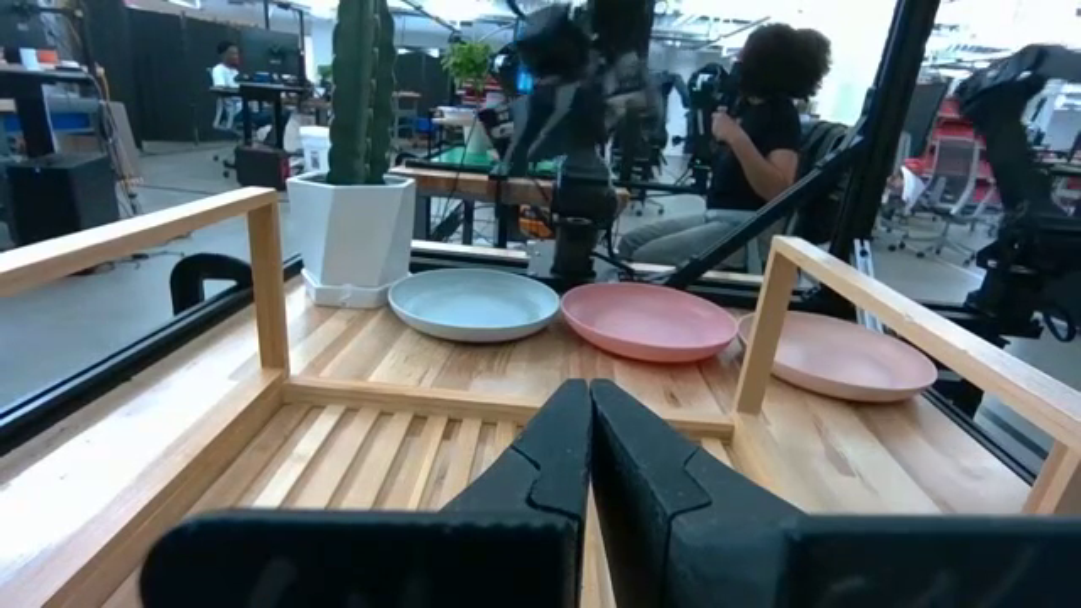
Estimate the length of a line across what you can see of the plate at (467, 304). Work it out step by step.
Real size ≈ 19.2 cm
Edge pixels: (391, 305), (558, 305)
Apparent size = 558 - 391 = 167 px
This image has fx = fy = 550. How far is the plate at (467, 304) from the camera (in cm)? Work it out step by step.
Distance from the camera = focal length × real size / apparent size = 550 × 19.2 / 167 = 63.2 cm
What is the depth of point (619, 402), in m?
0.090
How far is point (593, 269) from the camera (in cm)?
78.2
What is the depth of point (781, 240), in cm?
35.6
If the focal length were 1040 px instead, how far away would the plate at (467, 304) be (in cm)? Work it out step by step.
Distance from the camera = focal length × real size / apparent size = 1040 × 19.2 / 167 = 119.6 cm
